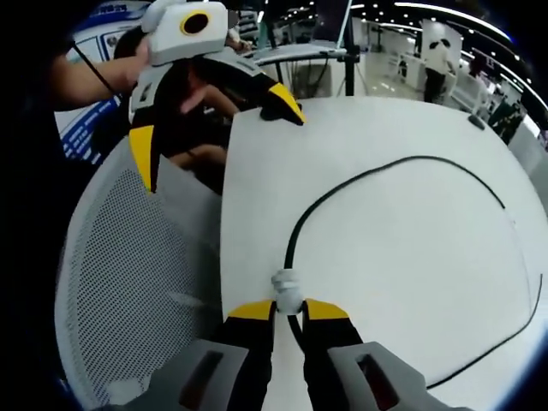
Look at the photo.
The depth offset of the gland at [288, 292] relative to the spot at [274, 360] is -3 cm.
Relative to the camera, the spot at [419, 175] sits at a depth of 24 cm.
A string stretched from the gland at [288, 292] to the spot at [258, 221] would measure 14 cm.
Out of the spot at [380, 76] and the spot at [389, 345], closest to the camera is the spot at [389, 345].
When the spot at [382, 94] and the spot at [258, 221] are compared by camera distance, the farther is the spot at [382, 94].
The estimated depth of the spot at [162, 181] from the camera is 22 cm.
